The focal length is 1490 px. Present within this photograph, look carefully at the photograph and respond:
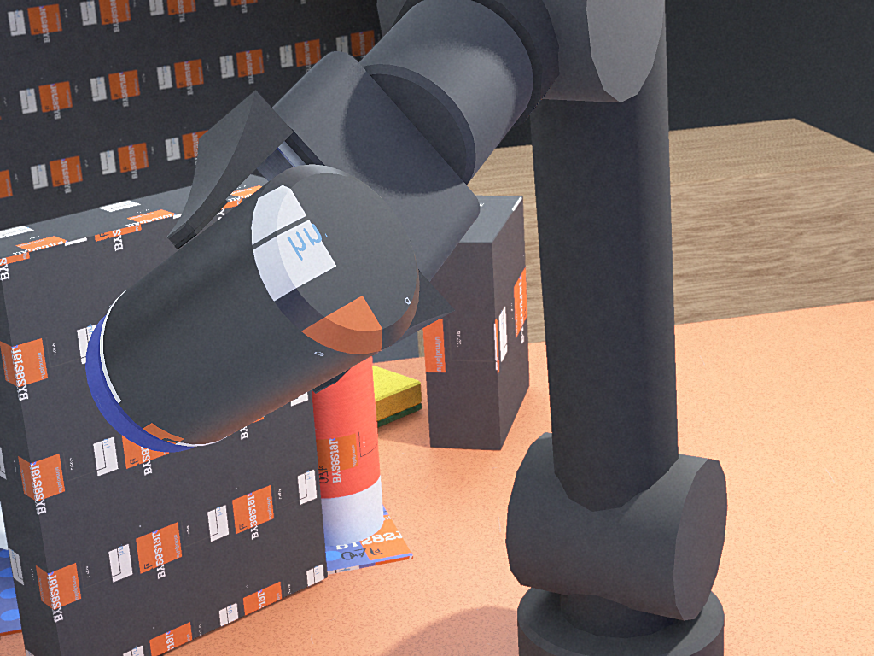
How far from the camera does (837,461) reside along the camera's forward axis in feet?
4.032

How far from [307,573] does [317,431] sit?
0.104 m

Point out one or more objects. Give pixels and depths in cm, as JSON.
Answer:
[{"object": "box", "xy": [480, 332], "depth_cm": 125.1}]

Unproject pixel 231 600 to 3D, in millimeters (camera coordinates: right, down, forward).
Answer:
(-142, 188, 1028)

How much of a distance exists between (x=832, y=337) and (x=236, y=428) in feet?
3.425

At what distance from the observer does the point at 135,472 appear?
3.124ft

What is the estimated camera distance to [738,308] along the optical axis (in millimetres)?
2732

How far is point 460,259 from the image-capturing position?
1.233m

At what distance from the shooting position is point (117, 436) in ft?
3.075

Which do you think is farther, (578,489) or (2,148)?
(2,148)

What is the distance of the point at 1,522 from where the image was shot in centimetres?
117.0

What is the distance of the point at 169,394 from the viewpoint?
21.57 inches

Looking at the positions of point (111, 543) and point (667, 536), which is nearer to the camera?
point (667, 536)

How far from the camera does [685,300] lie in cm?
270.3

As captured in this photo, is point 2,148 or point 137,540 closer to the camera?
point 137,540

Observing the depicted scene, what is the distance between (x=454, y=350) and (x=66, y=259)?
1.469 feet

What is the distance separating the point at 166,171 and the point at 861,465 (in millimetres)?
3540

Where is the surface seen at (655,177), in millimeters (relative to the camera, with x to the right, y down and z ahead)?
(121, -83, 824)
